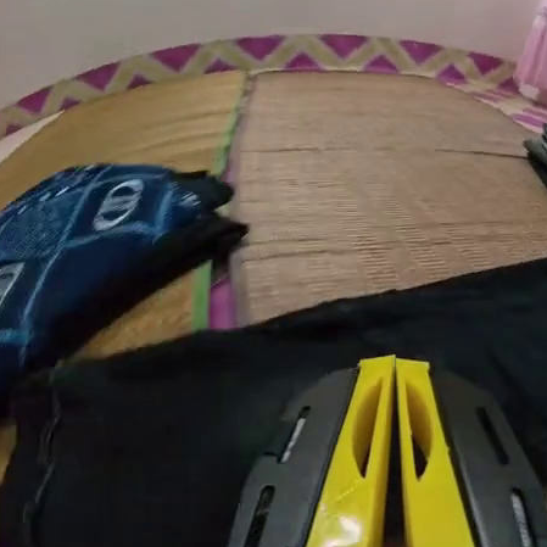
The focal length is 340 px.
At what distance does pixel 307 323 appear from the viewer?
0.944 feet

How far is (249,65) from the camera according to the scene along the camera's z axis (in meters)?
1.667

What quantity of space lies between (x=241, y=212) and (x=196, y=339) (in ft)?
0.786

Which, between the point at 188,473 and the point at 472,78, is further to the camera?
the point at 472,78

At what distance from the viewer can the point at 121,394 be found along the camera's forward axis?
0.825ft

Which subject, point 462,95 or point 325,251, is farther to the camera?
point 462,95

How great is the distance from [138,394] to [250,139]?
2.002ft

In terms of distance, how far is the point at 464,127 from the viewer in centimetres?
82.5

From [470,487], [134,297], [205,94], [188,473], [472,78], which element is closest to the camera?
[470,487]

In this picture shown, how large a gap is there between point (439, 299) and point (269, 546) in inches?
11.56

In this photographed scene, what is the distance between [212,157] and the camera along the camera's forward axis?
64.7 centimetres

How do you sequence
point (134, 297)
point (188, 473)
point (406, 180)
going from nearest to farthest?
point (188, 473) < point (134, 297) < point (406, 180)

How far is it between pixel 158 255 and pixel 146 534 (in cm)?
24.9

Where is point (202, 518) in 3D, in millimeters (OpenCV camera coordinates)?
(-54, 141, 179)

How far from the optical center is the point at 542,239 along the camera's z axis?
0.400m

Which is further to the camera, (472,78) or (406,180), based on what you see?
(472,78)

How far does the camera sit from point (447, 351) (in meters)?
0.250

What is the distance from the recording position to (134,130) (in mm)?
913

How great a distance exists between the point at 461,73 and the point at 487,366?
2053 mm

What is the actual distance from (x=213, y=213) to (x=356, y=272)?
0.174 metres

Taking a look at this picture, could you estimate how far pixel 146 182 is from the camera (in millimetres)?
417

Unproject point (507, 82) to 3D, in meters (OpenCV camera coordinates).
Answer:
(1.246, -1.257, 1.629)

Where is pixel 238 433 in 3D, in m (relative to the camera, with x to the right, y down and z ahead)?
(-0.029, 0.104, 0.220)
